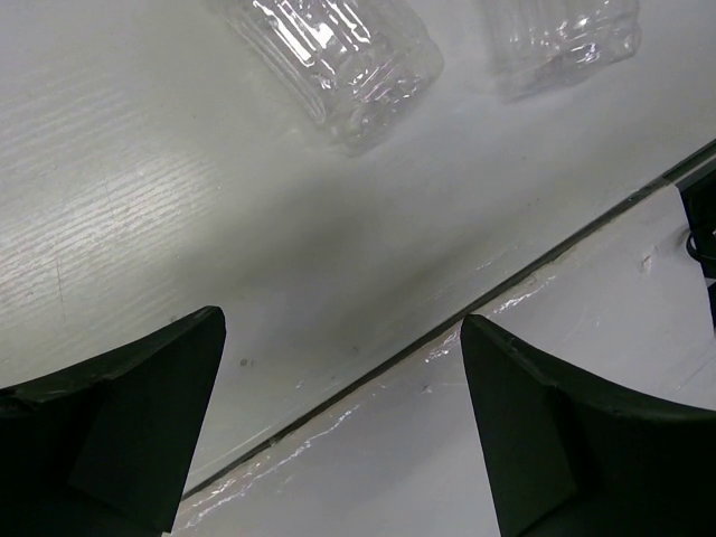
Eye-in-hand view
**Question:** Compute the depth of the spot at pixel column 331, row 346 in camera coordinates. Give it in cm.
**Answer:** 24.6 cm from the camera.

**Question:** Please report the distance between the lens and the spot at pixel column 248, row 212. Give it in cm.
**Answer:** Around 22.5 cm.

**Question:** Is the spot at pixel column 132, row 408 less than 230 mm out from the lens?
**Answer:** yes

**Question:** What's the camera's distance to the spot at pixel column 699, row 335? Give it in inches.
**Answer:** Roughly 12.7 in.

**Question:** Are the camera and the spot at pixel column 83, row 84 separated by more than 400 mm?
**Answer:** no

